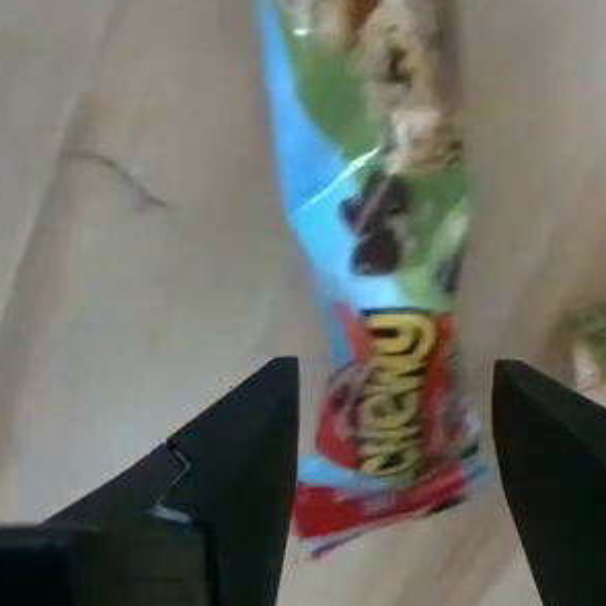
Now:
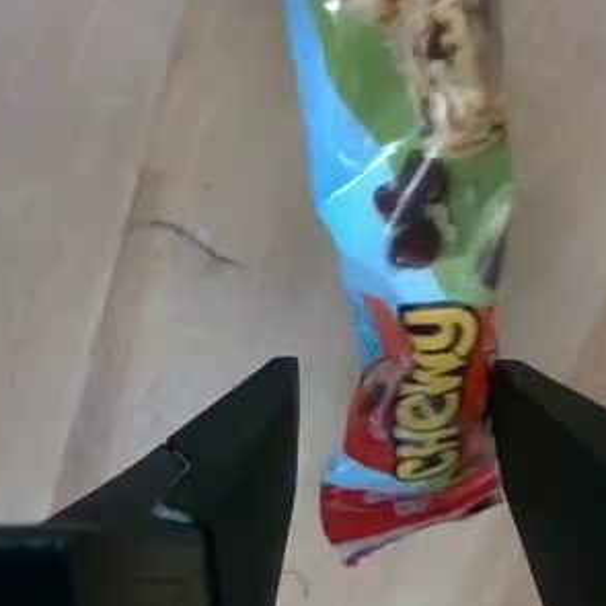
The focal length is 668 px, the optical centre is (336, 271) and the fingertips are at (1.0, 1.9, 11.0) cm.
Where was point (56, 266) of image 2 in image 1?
out of view
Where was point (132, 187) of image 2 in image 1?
[68, 117]
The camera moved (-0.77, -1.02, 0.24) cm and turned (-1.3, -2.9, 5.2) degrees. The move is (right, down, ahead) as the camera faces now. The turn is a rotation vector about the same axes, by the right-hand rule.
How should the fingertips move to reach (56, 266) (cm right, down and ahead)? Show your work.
Match in image 1: out of view, so can't triangulate
Depth ~ 11.5 cm
Right of the camera = (x - centre x) * depth / focal length = (56 - 336) * 11.5 / 668 = -4.8 cm
Down from the camera = (y - centre y) * depth / focal length = (266 - 271) * 11.5 / 668 = -0.1 cm
Offset = (right, down, depth) - fingertips = (-4.8, -0.1, 11.5) - (1.0, 1.9, 11.0) = (-5.8, -2.0, 0.5) cm
Between the fingers? no
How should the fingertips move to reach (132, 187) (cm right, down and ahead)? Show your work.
Match in image 1: (68, 117)
Lens distortion: small
Corrected for the turn = (68, 117) rotated by (1.3, 2.9, -5.2) degrees = (92, 127)
Parallax in y = 127 - 187 = -60 px
Pixels from centre = 127 - 271 = -144 px
Depth = (focal length * move down - pixels from centre * move ahead) / parallax = (668 * (-1.02) - (-144) * 0.24) / (-60) = (-681.36 - (-34.56)) / (-60) = -646.8 / (-60) = 10.8 cm
Right of the camera = (x - centre x) * depth / focal length = (132 - 336) * 10.8 / 668 = -3.3 cm
Down from the camera = (y - centre y) * depth / focal length = (187 - 271) * 10.8 / 668 = -1.4 cm
Offset = (right, down, depth) - fingertips = (-3.3, -1.4, 10.8) - (1.0, 1.9, 11.0) = (-4.3, -3.3, -0.2) cm
Between the fingers? no
